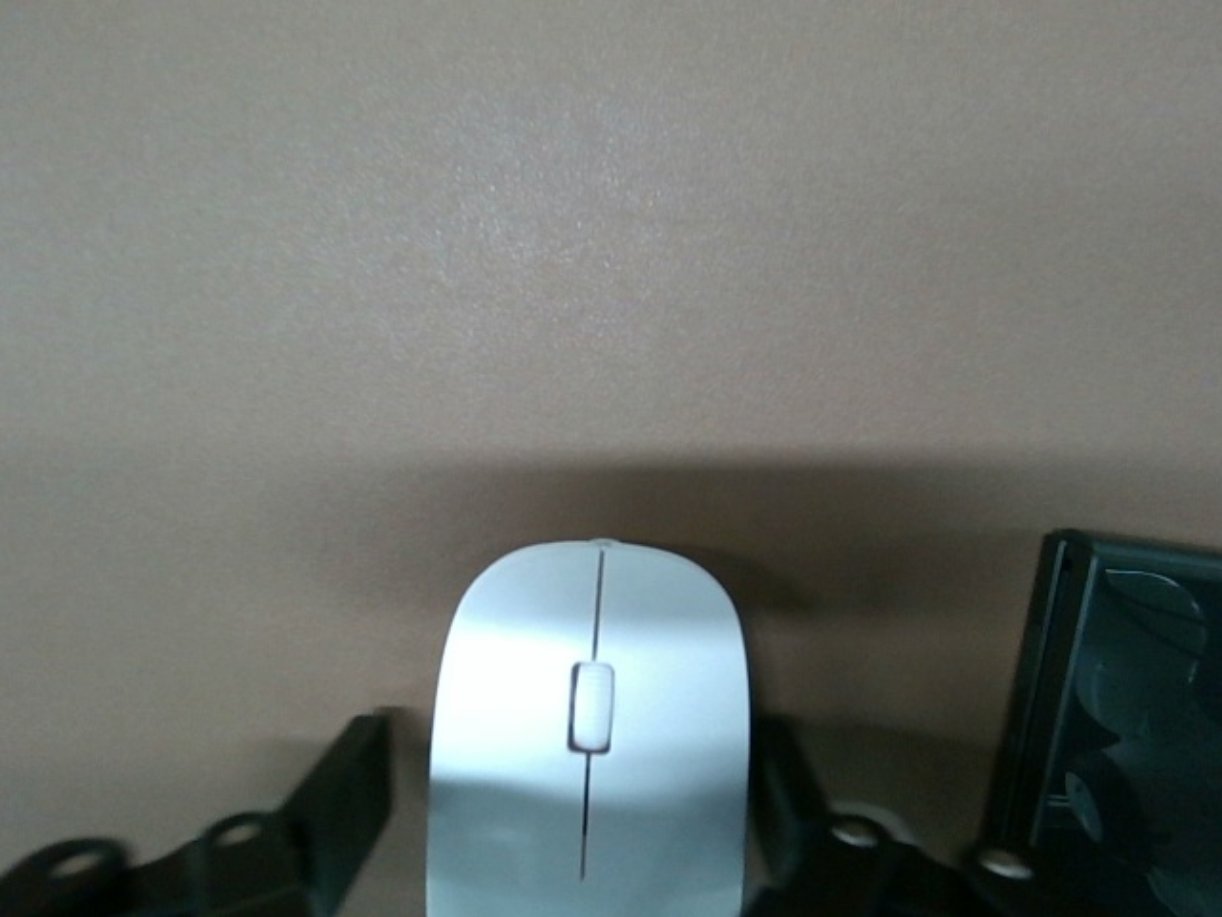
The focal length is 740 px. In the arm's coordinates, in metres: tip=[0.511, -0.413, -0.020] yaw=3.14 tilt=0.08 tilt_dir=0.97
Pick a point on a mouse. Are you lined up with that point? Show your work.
Mouse: pixel (592, 711)
Spot straight below the gripper: (570, 746)
Offset right in the picture ~ 0.008 m
Offset up in the picture ~ 0.025 m
Picture right, in the arm's axes = (cos(yaw), sin(yaw)) = (cos(3.14), sin(3.14)) = (-1.000, 0.002)
Picture up, in the arm's axes = (-sin(yaw), cos(yaw)) = (-0.002, -1.000)
Move = offset right * picture right + offset up * picture up = 0.008 * (-1.000, 0.002) + 0.025 * (-0.002, -1.000) = (-0.008, -0.025) m
Goal = tip + move = (0.511, -0.413) + (-0.008, -0.025) = (0.503, -0.438) m
Distance to move = sqrt((-0.008)**2 + (-0.025)**2) = 0.026 m
Lined up (within 0.02 m)? 0.026 >= 0.02, so no
